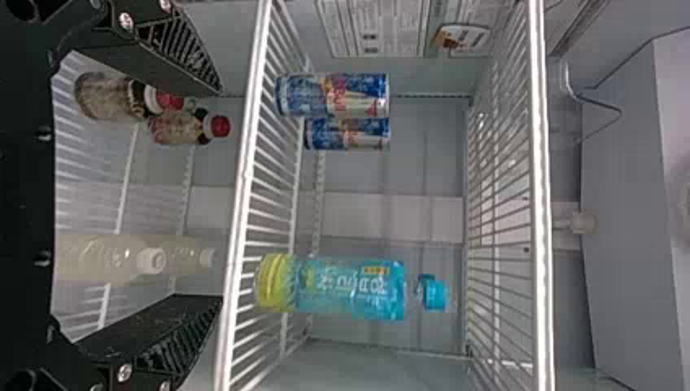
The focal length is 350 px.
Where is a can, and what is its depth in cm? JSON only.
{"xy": [334, 134], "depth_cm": 52.9}
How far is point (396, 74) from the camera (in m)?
0.60
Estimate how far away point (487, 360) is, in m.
0.49
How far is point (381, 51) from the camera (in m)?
0.54
